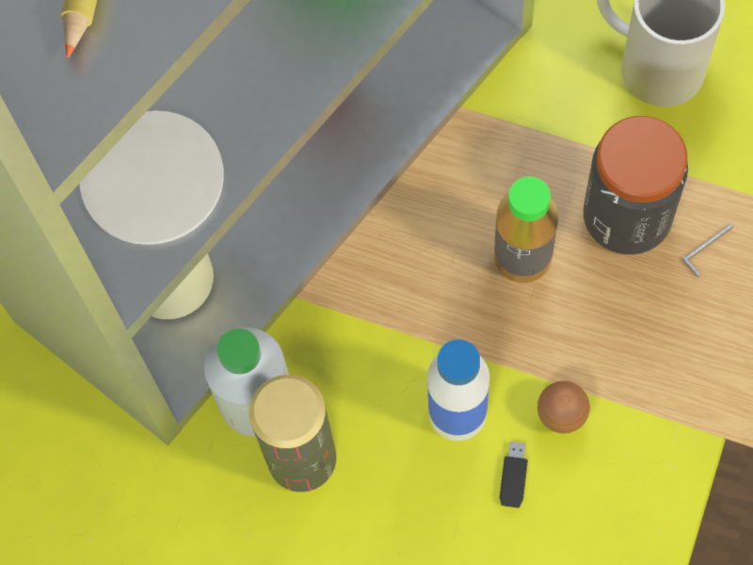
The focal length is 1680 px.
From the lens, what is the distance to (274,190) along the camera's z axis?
4.421ft

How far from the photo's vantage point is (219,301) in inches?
51.78

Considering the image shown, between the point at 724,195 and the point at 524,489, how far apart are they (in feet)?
0.96

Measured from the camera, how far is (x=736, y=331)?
1.30 m

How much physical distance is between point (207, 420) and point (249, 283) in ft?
0.37

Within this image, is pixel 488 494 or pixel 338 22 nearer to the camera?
pixel 338 22

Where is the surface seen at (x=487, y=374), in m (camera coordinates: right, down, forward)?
(0.079, 0.066, 1.202)

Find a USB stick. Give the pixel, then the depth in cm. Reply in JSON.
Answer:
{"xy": [514, 476], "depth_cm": 126.4}

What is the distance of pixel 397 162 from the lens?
4.436 ft

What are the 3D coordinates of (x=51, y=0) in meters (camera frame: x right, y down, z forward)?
(-0.178, -0.154, 0.918)

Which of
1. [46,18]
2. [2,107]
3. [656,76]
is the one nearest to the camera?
[2,107]

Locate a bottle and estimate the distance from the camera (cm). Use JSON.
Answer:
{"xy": [525, 231], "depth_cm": 124.1}

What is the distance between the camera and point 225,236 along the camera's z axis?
1.33 m

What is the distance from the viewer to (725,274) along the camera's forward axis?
4.339 feet

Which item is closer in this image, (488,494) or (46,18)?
(46,18)

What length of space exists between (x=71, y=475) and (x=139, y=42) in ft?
1.58

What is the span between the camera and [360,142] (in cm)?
136.0

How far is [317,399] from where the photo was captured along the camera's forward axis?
45.64 inches

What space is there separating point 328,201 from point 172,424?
220mm
